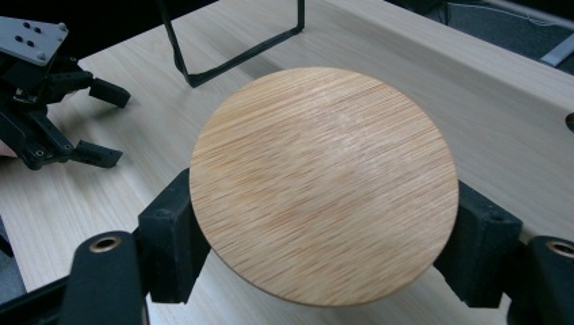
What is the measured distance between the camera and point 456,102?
1.156 feet

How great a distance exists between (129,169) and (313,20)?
0.355 m

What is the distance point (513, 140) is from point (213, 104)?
342 mm

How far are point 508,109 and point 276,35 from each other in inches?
12.57

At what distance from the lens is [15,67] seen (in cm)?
23.5

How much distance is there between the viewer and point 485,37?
1.516 metres

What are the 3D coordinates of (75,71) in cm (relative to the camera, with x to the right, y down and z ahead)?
(-23.8, -10.2, 32.8)

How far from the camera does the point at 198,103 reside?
36.4 centimetres

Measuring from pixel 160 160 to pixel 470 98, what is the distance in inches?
14.53

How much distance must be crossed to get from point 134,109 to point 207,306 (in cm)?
25.7

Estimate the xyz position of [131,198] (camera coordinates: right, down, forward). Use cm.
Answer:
(-15.1, 3.6, 28.7)

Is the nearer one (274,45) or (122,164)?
(122,164)

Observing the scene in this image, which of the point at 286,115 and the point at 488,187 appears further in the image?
the point at 488,187

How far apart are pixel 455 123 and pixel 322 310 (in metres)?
0.251

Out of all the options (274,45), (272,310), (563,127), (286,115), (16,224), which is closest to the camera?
(286,115)

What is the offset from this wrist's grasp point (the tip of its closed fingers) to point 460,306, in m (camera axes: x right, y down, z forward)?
(0.123, 0.103, 0.109)

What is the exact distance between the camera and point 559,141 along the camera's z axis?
31.3 centimetres

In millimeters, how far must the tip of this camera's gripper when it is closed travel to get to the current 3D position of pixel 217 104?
278

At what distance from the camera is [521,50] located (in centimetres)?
143.8

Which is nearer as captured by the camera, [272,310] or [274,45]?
[272,310]

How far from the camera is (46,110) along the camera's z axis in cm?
27.6

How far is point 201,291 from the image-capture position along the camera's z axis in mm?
234

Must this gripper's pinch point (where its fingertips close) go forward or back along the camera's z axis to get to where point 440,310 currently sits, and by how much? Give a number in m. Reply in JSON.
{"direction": "forward", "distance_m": 0.108}

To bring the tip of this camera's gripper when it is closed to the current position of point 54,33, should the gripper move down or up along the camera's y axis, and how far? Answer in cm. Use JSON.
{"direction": "up", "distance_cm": 11.9}

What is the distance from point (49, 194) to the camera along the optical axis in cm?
29.3

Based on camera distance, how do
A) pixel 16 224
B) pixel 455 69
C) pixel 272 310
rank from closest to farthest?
pixel 272 310 < pixel 16 224 < pixel 455 69

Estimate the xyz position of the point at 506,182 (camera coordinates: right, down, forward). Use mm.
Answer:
(215, 19, 284)
